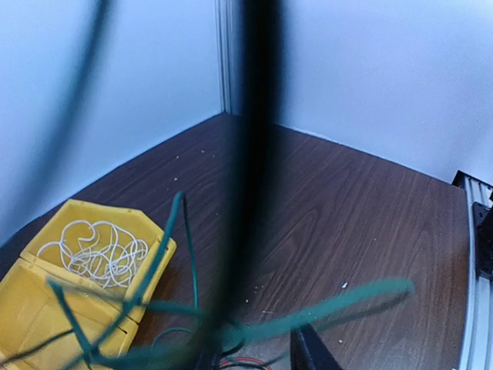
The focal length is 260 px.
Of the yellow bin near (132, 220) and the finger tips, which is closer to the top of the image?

The yellow bin near (132, 220).

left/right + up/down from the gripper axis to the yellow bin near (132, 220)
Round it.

Left by 15 cm / down by 7 cm.

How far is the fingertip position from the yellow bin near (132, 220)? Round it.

26 cm.

